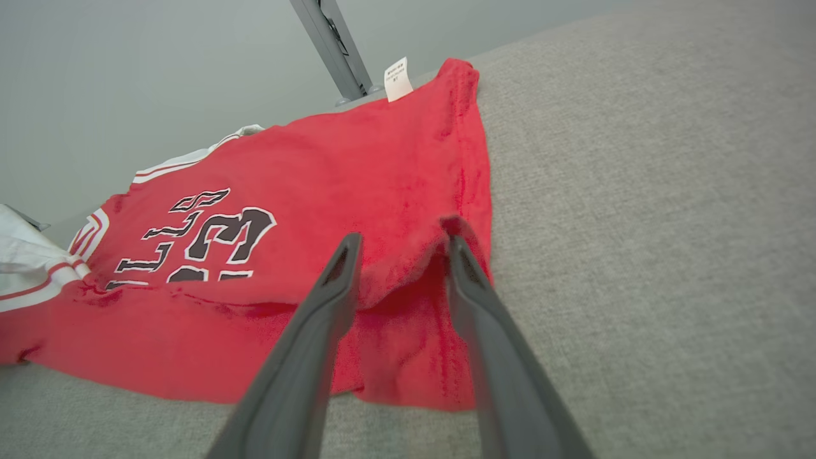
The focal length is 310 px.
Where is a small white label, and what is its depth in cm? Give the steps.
Position in the image: (398, 85)
Edge pixels: (394, 64), (400, 98)
Size in the image = √((400 - 394)² + (98 - 64)²) = 35 px
Actual size ≈ 2.9 cm
Distance = focal length × actual size / size in the image = 310 × 2.9 / 35 = 25.7 cm
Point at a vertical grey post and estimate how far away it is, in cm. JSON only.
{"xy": [333, 50], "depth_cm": 53.1}
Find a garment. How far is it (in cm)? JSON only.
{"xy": [205, 247], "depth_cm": 21.1}
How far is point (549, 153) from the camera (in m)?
0.169
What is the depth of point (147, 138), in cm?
63.5
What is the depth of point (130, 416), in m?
0.153
